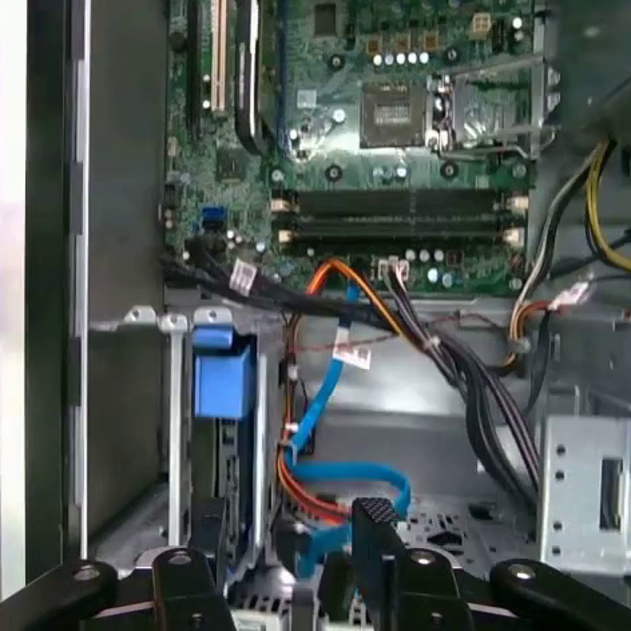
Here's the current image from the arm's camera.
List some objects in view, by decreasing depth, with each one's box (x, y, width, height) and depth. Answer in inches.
black ram module: [295, 190, 208, 28], 13.3 in
blue plastic latch: [193, 326, 62, 95], 9.2 in

